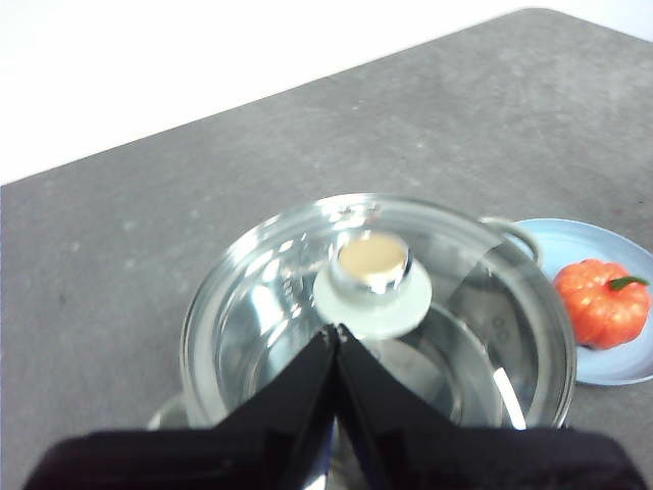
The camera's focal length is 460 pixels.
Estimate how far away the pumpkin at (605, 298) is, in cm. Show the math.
True size ≈ 8.0 cm
Opposite edges: (589, 258), (624, 342)
Apparent size = √((624 − 589)² + (342 − 258)²) = 91 px
Depth = focal length × true size / apparent size = 460 × 8.0 / 91 = 40.4 cm
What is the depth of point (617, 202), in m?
0.573
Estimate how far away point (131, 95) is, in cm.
69.9
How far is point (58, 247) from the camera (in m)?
0.573
